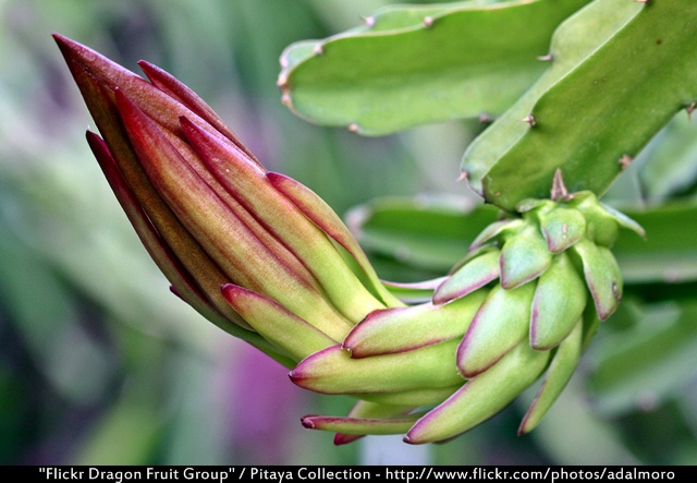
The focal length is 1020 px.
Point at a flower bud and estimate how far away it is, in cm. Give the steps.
Location: (487, 326)
Endpoints: (314, 427), (634, 225)
Apparent size = √((634 − 314)² + (427 − 225)²) = 378 px
Real size ≈ 13.0 cm
Depth = focal length × real size ÷ apparent size = 1020 × 13.0 ÷ 378 = 35.1 cm
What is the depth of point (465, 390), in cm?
34.3
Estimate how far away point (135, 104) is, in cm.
32.0
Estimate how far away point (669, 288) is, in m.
0.501
